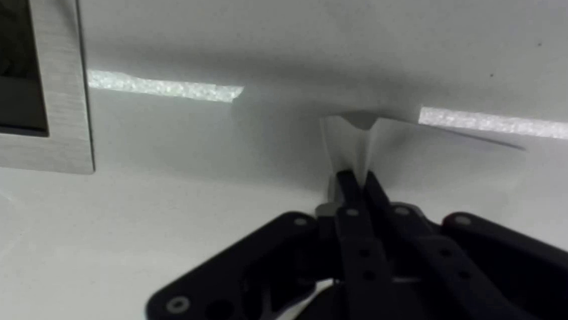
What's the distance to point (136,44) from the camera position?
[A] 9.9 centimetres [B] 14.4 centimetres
B
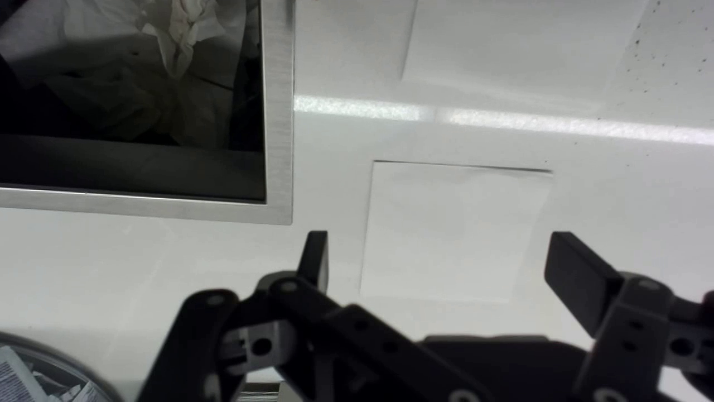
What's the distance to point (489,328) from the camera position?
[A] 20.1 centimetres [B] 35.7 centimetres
B
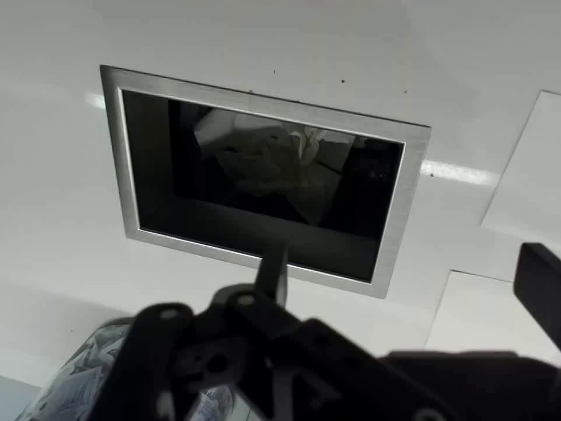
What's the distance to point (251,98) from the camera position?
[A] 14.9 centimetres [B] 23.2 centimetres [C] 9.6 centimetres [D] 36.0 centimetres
D
